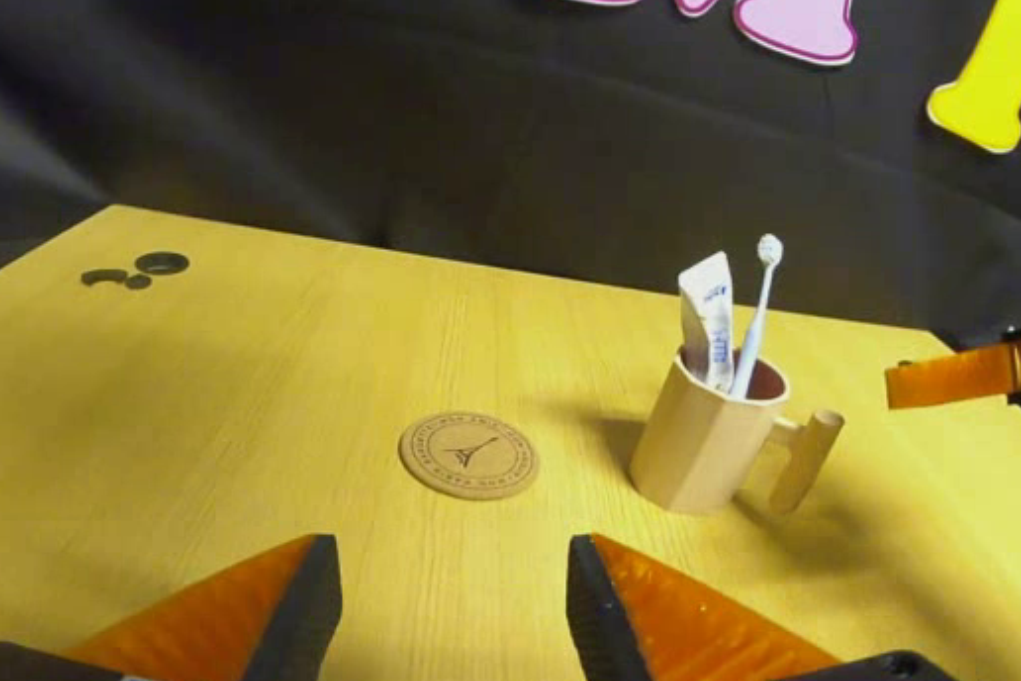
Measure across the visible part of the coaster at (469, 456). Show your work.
Actual size ≈ 8.8 cm
Opposite edges: (398, 456), (537, 456)
Apparent size = 537 - 398 = 139 px
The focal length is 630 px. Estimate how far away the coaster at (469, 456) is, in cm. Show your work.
Depth = focal length · actual size / apparent size = 630 · 8.8 / 139 = 39.9 cm
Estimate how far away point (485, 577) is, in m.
0.28
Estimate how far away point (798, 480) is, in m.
0.33
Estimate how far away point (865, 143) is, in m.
0.59
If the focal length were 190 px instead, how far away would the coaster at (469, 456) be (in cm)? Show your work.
Depth = focal length · actual size / apparent size = 190 · 8.8 / 139 = 12.0 cm
